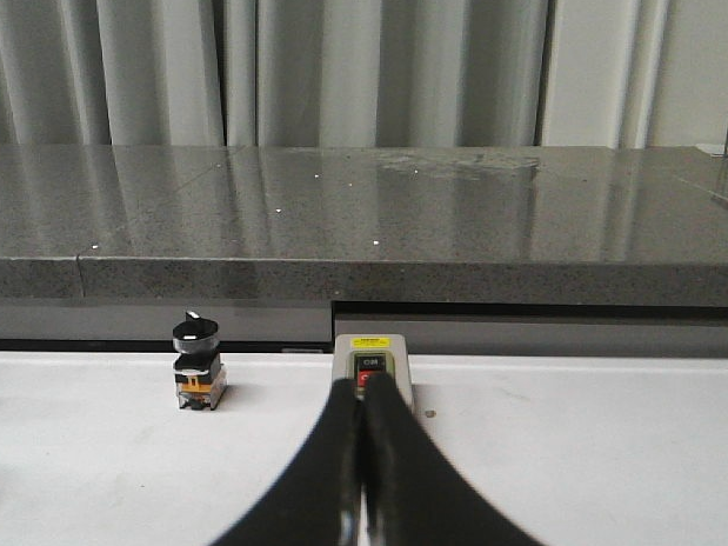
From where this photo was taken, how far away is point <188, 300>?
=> Roughly 0.529 m
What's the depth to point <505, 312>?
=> Roughly 0.538 m
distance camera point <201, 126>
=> Roughly 1.093 m
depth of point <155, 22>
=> Roughly 1.049 m
